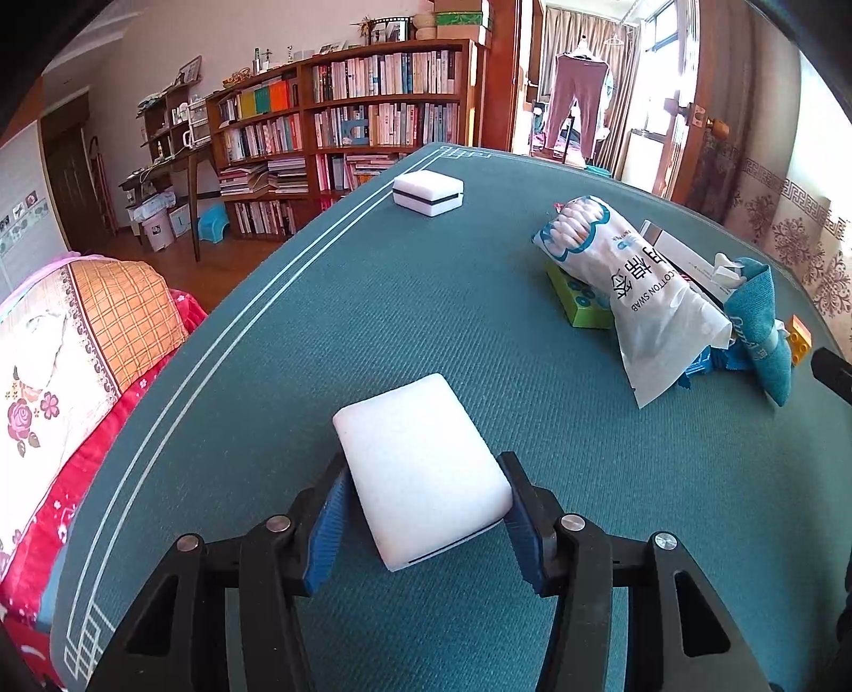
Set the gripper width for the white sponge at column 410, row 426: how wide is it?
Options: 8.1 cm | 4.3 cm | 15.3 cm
4.3 cm
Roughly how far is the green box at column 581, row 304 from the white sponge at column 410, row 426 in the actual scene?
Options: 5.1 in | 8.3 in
5.1 in
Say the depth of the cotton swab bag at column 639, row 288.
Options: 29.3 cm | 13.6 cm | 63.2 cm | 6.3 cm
13.6 cm
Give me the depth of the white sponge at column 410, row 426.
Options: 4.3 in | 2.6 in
4.3 in
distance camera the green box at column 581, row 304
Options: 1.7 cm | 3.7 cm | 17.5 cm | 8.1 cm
17.5 cm
